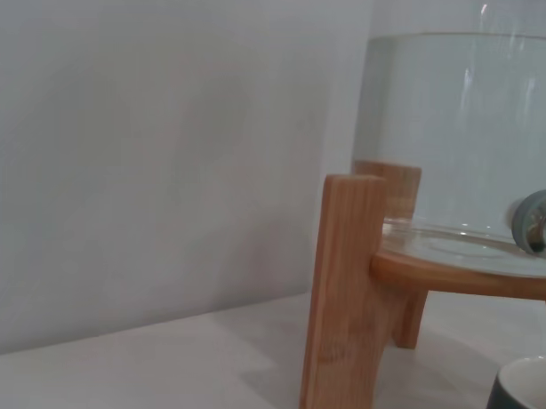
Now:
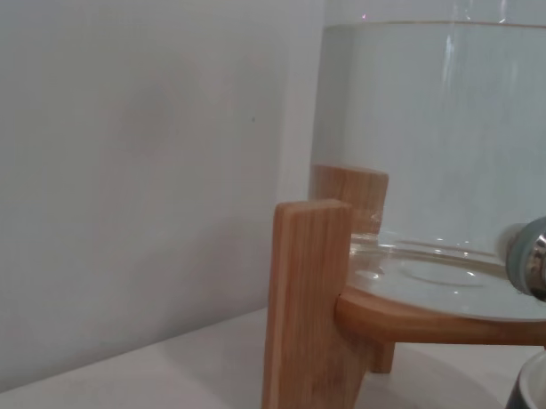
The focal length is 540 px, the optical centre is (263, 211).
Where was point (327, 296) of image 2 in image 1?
[364, 253]
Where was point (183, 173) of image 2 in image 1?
[239, 166]
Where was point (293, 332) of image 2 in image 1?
[336, 279]
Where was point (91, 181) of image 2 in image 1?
[165, 166]
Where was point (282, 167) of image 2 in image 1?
[323, 167]
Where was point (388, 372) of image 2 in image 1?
[413, 347]
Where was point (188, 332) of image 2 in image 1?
[236, 307]
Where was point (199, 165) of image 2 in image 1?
[253, 160]
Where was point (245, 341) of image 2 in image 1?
[286, 317]
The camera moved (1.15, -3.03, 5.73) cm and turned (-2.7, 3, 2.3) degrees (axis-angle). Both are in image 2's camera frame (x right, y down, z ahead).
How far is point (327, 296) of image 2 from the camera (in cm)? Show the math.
Match in image 1: (364, 253)
Lens distortion: small
With the camera's turn undone = (364, 253) rotated by (2.7, -3, -2.3) degrees = (336, 224)
Parallax in y = 224 - 296 = -72 px
Pixels from centre = 224 - 211 = 13 px
Depth = (focal length * move down - pixels from centre * move ahead) / parallax = (540 * (-3.03) - 13 * 5.73) / (-72) = (-1636.2 - 74.49) / (-72) = -1710.69 / (-72) = 23.8 cm
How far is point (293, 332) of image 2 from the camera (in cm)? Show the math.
Match in image 1: (336, 279)
Lens distortion: small
With the camera's turn undone = (336, 279) rotated by (2.7, -3, -2.3) degrees = (309, 251)
Parallax in y = 251 - 332 = -81 px
Pixels from centre = 251 - 211 = 40 px
Depth = (focal length * move down - pixels from centre * move ahead) / parallax = (540 * (-3.03) - 40 * 5.73) / (-81) = (-1636.2 - 229.2) / (-81) = -1865.4 / (-81) = 23.0 cm
